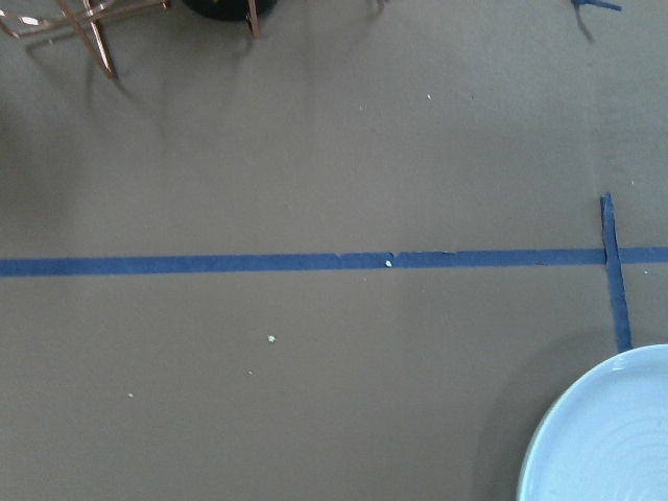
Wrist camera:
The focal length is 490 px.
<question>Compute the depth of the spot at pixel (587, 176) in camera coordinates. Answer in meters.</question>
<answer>0.294 meters</answer>
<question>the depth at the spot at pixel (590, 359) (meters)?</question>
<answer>0.273 meters</answer>
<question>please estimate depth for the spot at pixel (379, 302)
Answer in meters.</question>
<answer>0.267 meters</answer>
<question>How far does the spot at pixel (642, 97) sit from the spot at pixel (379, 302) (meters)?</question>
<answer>0.218 meters</answer>
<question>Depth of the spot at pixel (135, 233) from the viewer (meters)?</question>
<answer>0.261 meters</answer>
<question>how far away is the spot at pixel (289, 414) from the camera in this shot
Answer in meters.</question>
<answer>0.251 meters</answer>
